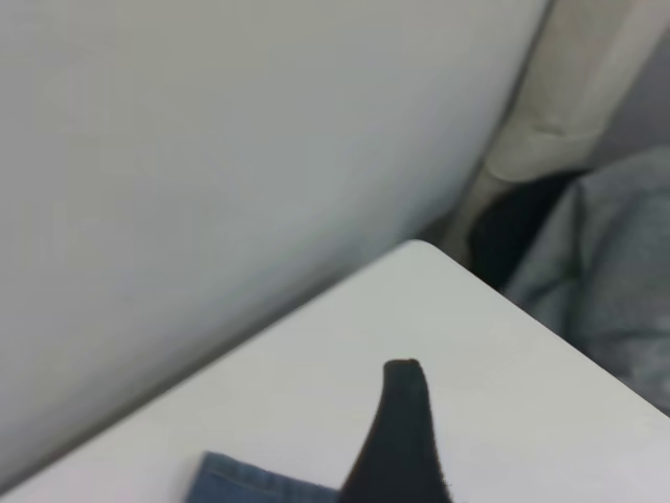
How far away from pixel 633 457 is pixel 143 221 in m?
0.507

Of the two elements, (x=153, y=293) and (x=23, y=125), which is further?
(x=153, y=293)

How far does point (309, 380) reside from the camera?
0.607 m

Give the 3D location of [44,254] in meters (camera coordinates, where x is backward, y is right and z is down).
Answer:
(-0.409, -0.188, -0.003)

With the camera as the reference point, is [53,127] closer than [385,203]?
Yes

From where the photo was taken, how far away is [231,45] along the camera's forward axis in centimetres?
41.5

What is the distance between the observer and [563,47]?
32.96 inches

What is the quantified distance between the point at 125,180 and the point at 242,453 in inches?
9.75

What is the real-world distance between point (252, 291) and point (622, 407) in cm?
40.6

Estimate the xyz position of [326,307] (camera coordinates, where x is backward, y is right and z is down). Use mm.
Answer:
(-688, -17, 52)

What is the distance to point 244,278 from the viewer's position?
0.642 m

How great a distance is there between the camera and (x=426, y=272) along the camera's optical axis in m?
0.773

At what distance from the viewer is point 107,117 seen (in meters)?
0.376

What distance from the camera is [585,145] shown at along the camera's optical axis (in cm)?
98.6

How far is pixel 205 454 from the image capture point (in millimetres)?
527

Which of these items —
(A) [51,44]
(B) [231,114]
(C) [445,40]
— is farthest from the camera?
(C) [445,40]

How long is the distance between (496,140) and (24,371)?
74.4cm
